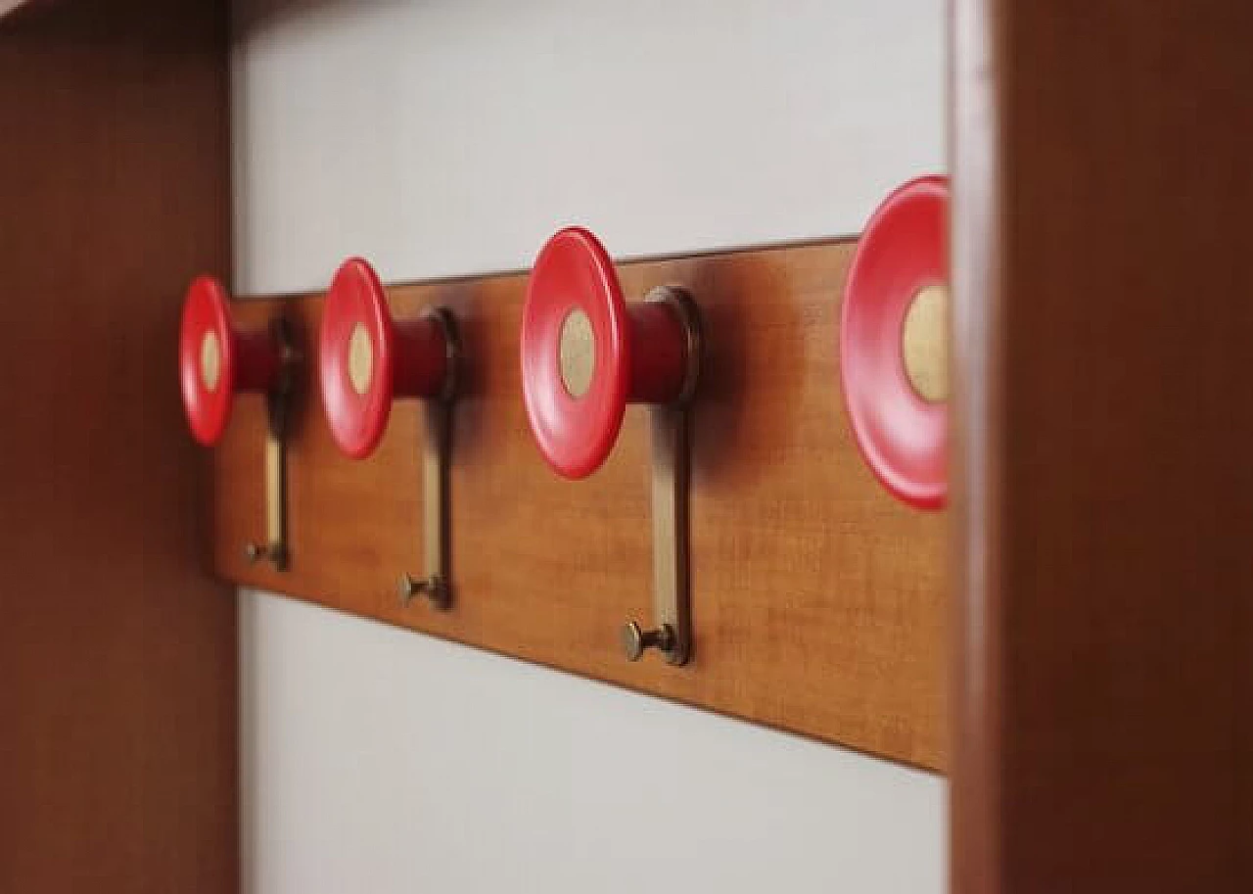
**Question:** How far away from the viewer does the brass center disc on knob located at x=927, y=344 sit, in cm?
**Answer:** 67.3 cm

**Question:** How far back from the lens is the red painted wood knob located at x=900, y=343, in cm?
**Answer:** 67.9 cm

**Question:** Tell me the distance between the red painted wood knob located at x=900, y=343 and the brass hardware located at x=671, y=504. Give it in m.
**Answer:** 0.155 m

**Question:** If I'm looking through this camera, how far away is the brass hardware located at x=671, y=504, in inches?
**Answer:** 32.1 in

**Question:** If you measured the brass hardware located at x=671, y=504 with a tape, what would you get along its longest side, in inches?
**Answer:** 4.6 in

